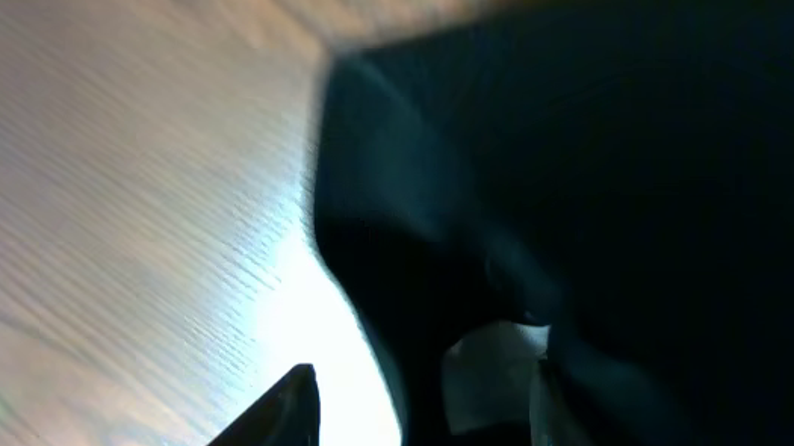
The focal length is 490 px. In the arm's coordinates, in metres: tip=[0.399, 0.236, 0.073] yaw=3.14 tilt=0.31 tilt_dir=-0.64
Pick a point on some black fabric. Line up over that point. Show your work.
Black fabric: at (632, 142)
Going straight down, the gripper lands at: (482, 267)
Gap right in the image ≈ 0.044 m
Gap up in the image ≈ 0.044 m
Image right, in the arm's axes = (cos(yaw), sin(yaw)) = (cos(3.14), sin(3.14)) = (-1.000, 0.002)
Image up, in the arm's axes = (-sin(yaw), cos(yaw)) = (-0.002, -1.000)
Move = gap right * image right + gap up * image up = 0.044 * (-1.000, 0.002) + 0.044 * (-0.002, -1.000) = (-0.044, -0.044) m
Goal = tip + move = (0.399, 0.236) + (-0.044, -0.044) = (0.355, 0.192) m
Length of the move = sqrt((-0.044)^2 + (-0.044)^2) = 0.062 m
Lined up before moving (within 0.02 m)? 0.062 >= 0.02, so no
